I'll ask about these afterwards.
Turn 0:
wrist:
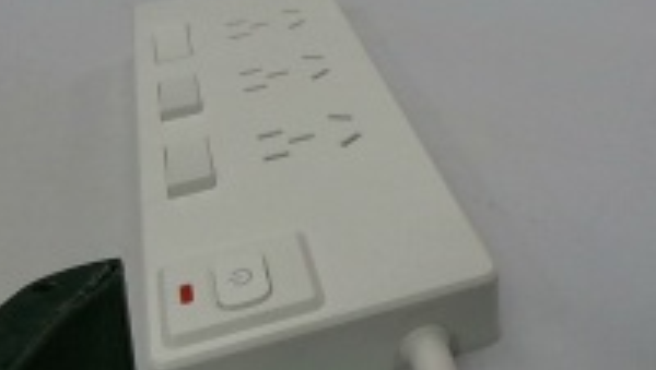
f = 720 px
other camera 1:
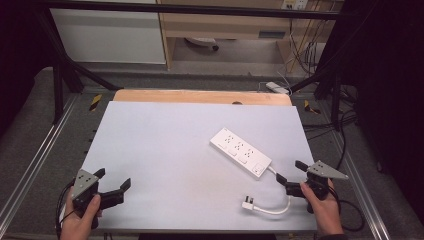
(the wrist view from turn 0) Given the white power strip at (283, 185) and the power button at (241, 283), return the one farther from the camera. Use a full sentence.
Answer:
Seen from the camera, of the white power strip at (283, 185) and the power button at (241, 283) the further one is the white power strip.
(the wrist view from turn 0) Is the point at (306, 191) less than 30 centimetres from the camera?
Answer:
Yes.
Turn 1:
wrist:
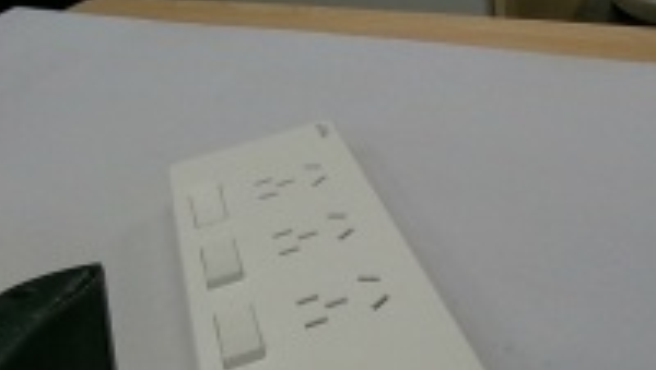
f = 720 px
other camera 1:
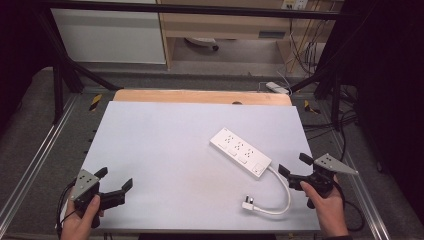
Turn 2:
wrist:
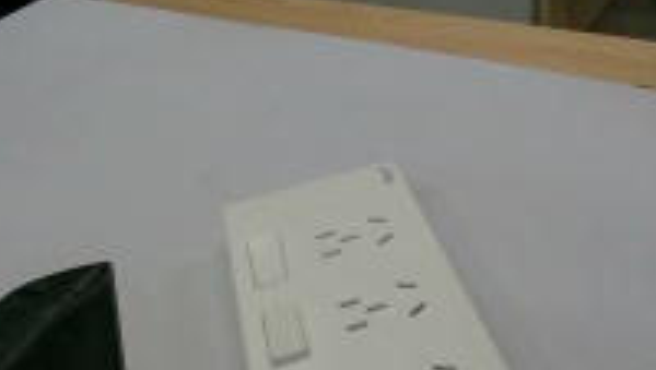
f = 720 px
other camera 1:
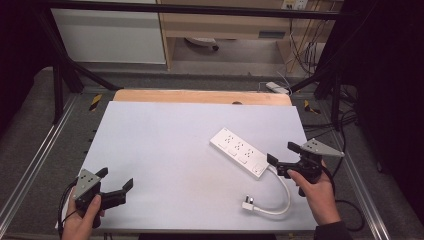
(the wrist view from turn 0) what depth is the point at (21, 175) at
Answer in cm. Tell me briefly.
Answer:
The scene depth at the point at (21, 175) is 27.5 centimetres.
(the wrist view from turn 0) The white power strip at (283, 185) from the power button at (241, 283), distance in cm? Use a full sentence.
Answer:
In the real scene, the white power strip at (283, 185) and the power button at (241, 283) are separated by 4.2 centimetres, point to point.
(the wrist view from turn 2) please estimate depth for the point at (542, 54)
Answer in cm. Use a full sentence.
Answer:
Seen from the camera, the point at (542, 54) lies at a depth of 49.5 centimetres.
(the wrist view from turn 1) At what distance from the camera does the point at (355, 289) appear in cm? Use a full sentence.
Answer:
The photo places the point at (355, 289) at a depth of 25.2 centimetres.
